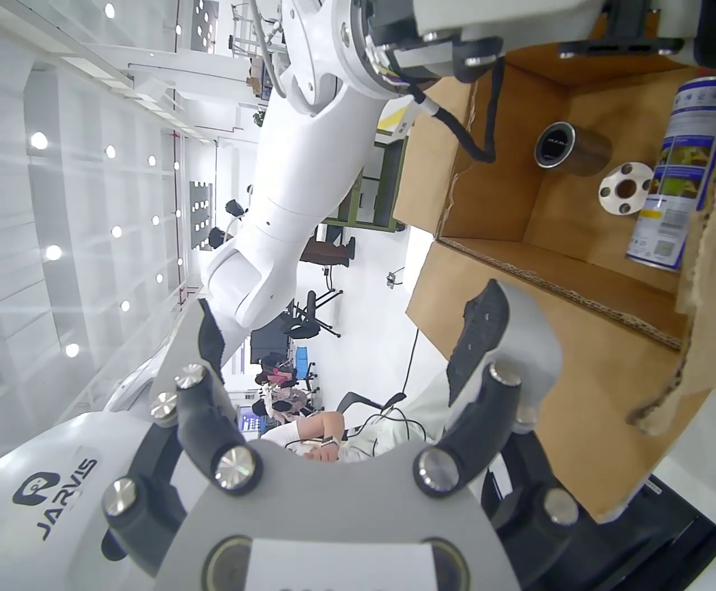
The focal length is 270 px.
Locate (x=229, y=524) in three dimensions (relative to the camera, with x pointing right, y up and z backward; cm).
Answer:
(-2.3, -4.6, -4.9)

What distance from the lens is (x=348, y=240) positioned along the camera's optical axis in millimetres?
3241

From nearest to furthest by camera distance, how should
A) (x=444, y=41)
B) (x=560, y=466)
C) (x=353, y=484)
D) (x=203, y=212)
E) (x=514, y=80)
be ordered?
(x=353, y=484), (x=444, y=41), (x=560, y=466), (x=514, y=80), (x=203, y=212)

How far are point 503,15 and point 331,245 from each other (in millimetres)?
2970

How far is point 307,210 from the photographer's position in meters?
0.27

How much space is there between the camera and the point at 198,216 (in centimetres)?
621.5

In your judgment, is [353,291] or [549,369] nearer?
[549,369]

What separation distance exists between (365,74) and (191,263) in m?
7.41

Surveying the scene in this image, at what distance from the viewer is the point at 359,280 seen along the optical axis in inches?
112.81

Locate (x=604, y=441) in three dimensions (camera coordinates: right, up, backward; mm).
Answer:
(179, -107, -167)

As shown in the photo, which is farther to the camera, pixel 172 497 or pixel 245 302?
pixel 245 302

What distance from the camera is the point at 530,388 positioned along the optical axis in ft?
0.24

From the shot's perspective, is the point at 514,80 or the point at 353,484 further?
the point at 514,80

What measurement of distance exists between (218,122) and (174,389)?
24.180 feet

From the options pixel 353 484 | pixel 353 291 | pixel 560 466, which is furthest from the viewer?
pixel 353 291

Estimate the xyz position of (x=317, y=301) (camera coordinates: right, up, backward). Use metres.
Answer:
(-0.457, -0.216, -3.864)

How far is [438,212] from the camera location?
382 mm

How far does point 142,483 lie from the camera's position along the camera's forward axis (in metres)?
0.06

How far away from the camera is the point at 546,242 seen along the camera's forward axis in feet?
1.24

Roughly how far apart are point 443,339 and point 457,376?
0.863 ft

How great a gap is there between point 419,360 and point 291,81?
5.583ft

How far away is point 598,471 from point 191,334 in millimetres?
268

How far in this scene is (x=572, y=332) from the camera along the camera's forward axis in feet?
0.66
